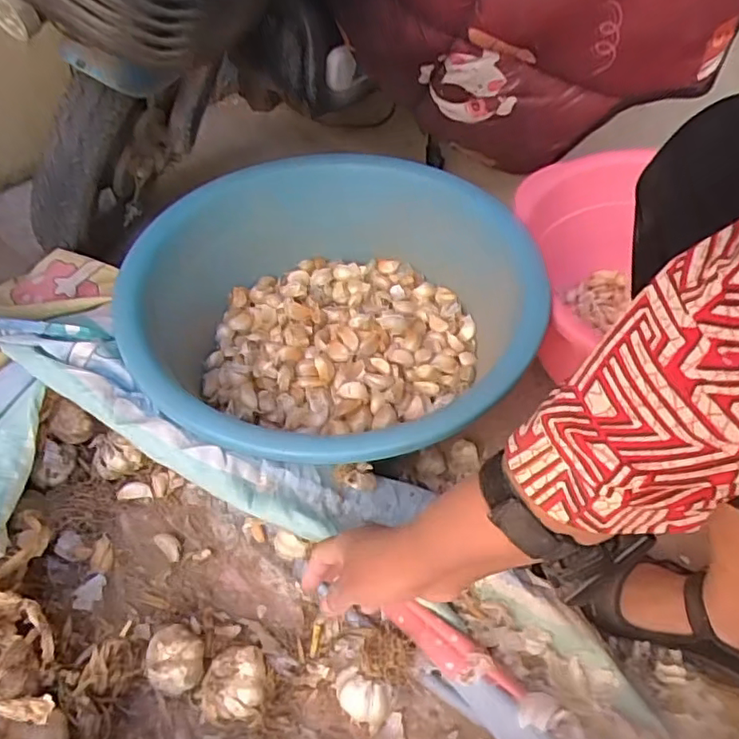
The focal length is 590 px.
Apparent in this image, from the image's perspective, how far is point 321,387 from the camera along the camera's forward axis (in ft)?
2.151

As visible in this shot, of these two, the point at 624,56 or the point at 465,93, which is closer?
the point at 624,56

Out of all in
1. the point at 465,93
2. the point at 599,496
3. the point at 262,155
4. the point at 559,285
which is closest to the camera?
the point at 599,496

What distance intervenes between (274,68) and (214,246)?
0.237 metres

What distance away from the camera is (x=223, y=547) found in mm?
605

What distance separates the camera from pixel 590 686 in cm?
49.8

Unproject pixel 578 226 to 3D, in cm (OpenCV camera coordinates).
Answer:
(28.3, -19.4, 80.7)

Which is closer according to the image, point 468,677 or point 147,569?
point 468,677

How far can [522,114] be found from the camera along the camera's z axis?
2.512 ft

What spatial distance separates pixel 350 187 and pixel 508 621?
0.517 m

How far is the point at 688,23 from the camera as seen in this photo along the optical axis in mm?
644

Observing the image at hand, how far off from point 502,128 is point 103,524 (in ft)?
2.237

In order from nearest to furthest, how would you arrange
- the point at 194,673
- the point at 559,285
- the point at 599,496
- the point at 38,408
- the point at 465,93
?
the point at 599,496 → the point at 194,673 → the point at 38,408 → the point at 465,93 → the point at 559,285

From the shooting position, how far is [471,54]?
0.679 meters

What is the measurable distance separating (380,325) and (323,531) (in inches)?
10.49

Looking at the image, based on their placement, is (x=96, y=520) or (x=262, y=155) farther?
(x=262, y=155)

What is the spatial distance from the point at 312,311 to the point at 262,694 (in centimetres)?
41.1

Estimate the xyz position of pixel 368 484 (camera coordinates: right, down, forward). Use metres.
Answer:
(-0.001, 0.107, 0.558)

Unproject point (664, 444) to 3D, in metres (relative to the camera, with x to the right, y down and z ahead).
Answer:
(0.142, 0.036, 0.286)

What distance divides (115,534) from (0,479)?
0.414ft

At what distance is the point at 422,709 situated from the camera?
53.2 cm

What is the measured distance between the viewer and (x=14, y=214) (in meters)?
0.880

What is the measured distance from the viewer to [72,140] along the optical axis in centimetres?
60.7
